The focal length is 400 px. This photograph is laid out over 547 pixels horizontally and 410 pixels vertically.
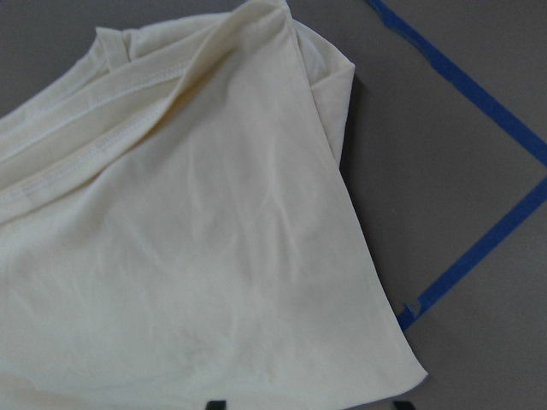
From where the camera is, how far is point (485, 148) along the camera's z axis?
24.5 cm

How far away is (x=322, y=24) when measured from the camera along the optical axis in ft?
0.859

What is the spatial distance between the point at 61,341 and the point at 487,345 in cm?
31.3

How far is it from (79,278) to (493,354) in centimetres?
30.0

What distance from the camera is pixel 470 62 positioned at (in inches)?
9.51

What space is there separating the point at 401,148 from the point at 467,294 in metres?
0.103

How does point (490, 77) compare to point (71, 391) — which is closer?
point (490, 77)

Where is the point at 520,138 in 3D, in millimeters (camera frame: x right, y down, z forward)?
(149, -39, 238)

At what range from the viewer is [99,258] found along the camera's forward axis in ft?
0.984

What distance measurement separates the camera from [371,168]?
262 millimetres

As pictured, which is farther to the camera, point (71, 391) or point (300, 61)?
point (71, 391)

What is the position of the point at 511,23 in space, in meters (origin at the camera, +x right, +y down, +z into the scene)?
(0.141, -0.108, 0.235)

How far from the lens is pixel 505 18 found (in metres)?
0.235

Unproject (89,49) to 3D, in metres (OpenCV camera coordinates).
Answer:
(-0.141, -0.117, 0.301)

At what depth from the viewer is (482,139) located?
245 millimetres

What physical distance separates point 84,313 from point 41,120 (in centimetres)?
15.7

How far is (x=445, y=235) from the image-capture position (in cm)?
25.5

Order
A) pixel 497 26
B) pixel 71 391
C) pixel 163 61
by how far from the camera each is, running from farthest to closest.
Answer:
pixel 71 391, pixel 163 61, pixel 497 26

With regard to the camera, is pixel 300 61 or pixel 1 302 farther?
pixel 1 302

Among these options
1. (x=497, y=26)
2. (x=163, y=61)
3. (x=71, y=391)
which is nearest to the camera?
(x=497, y=26)

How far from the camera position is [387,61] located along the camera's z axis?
0.835ft

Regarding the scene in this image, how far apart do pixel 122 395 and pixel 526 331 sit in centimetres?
29.2

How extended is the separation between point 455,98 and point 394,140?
0.044 meters
